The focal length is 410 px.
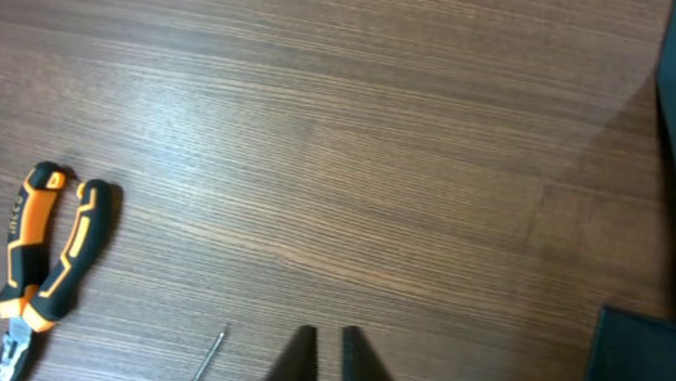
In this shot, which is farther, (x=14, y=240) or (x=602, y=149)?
(x=602, y=149)

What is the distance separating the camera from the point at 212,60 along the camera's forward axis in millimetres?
280

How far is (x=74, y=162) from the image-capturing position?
0.274 m

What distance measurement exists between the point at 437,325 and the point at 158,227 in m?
0.201

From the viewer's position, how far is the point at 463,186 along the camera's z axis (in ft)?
0.918

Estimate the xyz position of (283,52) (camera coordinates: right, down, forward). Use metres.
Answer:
(-0.038, -0.095, 0.281)

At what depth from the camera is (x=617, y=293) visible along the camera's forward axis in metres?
0.279

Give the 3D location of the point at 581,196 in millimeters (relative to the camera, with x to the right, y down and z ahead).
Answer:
(168, 4, 281)

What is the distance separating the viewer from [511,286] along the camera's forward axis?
0.910 feet

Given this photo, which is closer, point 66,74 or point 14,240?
point 14,240

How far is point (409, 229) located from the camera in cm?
27.8

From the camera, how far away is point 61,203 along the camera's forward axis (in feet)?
0.895

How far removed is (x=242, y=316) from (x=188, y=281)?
4.4cm

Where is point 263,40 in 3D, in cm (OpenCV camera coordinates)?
(-5.1, -10.3, 28.1)

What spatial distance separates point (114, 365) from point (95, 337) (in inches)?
0.89

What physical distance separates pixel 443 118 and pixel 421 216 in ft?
0.226

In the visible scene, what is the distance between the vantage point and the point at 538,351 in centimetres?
27.6

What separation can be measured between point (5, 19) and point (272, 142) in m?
0.203

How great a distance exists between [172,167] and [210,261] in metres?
0.069

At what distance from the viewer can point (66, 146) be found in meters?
0.275
